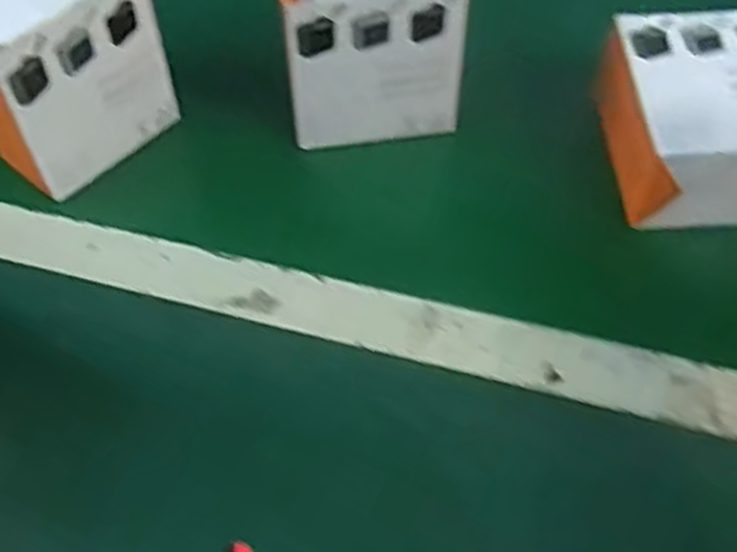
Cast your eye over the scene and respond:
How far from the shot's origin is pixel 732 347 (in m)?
0.582

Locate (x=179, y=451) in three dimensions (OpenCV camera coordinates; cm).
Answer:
(-9.5, 8.9, 43.3)

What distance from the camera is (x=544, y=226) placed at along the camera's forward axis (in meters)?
0.618

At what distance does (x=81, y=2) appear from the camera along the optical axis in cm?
47.0

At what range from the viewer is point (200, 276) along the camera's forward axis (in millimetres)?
489

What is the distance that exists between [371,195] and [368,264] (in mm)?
50

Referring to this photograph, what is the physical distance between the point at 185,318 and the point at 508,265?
254 millimetres

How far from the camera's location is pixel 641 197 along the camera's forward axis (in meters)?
0.506

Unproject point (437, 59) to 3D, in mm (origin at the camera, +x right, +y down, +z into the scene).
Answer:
(39, -123, 513)

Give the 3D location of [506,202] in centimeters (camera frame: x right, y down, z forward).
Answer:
(9.6, -5.0, 61.8)

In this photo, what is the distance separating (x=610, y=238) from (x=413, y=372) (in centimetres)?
22.5

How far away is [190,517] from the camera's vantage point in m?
0.415

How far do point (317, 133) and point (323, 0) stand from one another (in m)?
0.099

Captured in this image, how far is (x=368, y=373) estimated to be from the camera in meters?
0.454

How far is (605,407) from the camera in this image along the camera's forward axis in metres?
0.446

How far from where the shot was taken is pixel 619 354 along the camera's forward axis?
18.17 inches
